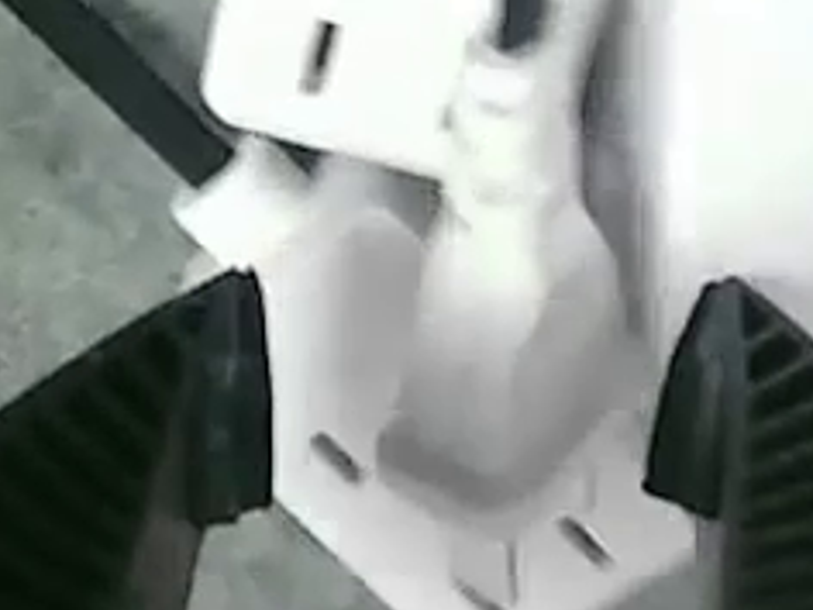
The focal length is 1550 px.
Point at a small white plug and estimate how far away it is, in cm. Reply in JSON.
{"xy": [521, 363], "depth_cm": 13.0}
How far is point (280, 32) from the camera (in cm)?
12.7
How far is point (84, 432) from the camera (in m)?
0.10
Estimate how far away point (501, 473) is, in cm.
13.4
